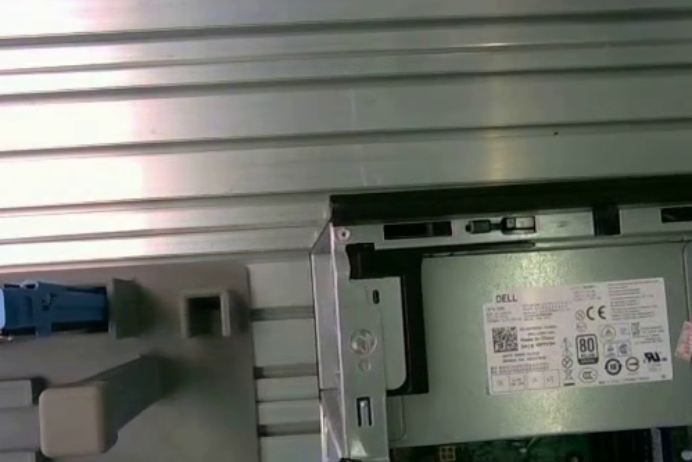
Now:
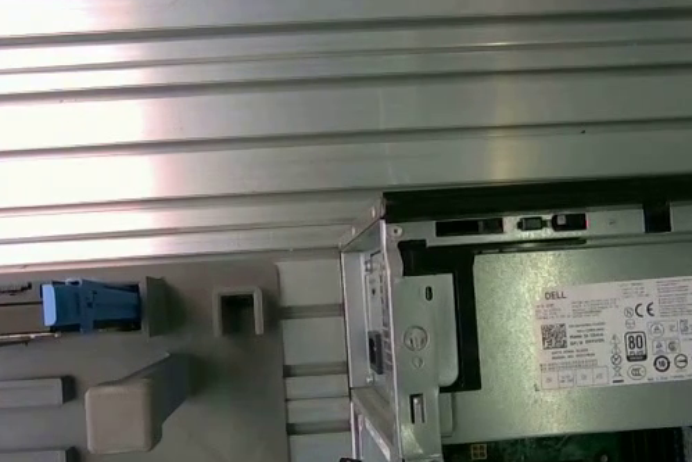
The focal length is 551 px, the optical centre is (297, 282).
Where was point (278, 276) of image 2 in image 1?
[248, 278]
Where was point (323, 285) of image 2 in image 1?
[294, 286]
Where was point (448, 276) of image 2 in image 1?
[396, 280]
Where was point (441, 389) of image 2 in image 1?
[389, 392]
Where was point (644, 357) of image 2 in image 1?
[595, 360]
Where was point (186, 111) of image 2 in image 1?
[161, 113]
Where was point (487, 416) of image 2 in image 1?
[437, 420]
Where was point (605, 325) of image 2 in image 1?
[556, 328]
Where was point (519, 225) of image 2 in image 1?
[467, 228]
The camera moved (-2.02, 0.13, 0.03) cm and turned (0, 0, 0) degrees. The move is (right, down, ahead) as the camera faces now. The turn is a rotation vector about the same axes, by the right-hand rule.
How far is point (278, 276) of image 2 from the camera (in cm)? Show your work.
Match in image 1: (248, 278)
Lens distortion: small
Corrected for the turn = (248, 278) rotated by (0, 0, 0) degrees = (248, 278)
Disparity in x = 248 - 278 = -30 px
Pixels from centre = 248 - 297 = -49 px
Depth = (focal length * move right - pixels from centre * move ahead) / disparity = (551 * (-2.02) - (-49) * 0.03) / (-30) = (-1113.02 - (-1.47)) / (-30) = -1111.55 / (-30) = 37.1 cm
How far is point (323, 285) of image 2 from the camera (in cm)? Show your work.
Match in image 1: (294, 286)
Lens distortion: small
Corrected for the turn = (294, 286) rotated by (0, 0, 0) degrees = (294, 286)
Disparity in x = 294 - 323 = -29 px
Pixels from centre = 294 - 297 = -3 px
Depth = (focal length * move right - pixels from centre * move ahead) / disparity = (551 * (-2.02) - (-3) * 0.03) / (-29) = (-1113.02 - (-0.09)) / (-29) = -1112.93 / (-29) = 38.4 cm
